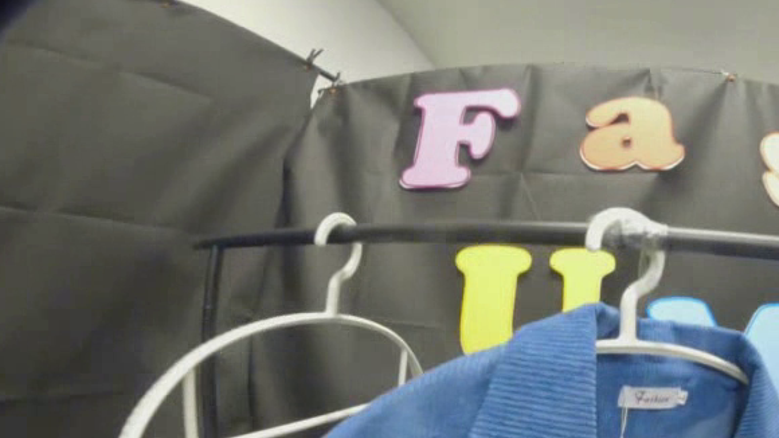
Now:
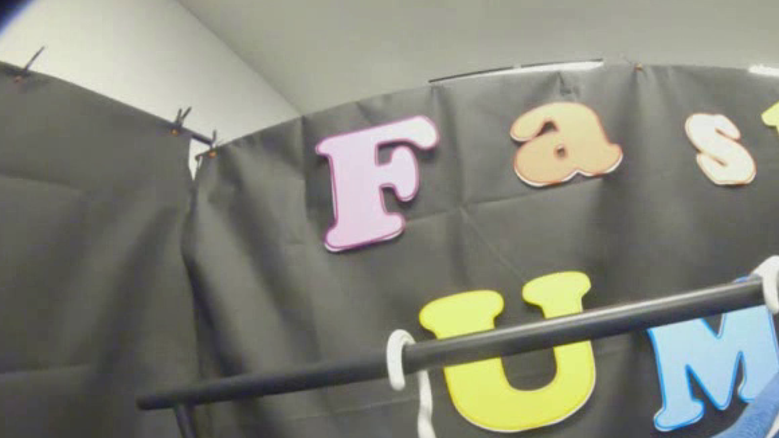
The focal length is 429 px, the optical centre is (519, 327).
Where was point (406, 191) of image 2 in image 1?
[478, 150]
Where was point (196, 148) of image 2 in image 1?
[321, 83]
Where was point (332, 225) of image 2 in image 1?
[409, 165]
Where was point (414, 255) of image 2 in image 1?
[469, 206]
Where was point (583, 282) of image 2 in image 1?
[609, 263]
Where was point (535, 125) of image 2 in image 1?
[610, 114]
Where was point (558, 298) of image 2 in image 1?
[580, 272]
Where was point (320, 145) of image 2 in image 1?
[419, 99]
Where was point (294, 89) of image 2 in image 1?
[438, 46]
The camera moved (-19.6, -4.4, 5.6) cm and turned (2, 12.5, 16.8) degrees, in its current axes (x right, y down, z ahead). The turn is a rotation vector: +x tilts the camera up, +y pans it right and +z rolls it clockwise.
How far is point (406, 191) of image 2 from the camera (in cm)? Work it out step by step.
In image 1: (478, 150)
Lens distortion: too large to triangulate
Depth by eye ~ 91.0 cm
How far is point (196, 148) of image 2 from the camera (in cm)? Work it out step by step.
In image 1: (321, 83)
Lens distortion: too large to triangulate
Depth by eye ~ 96.5 cm
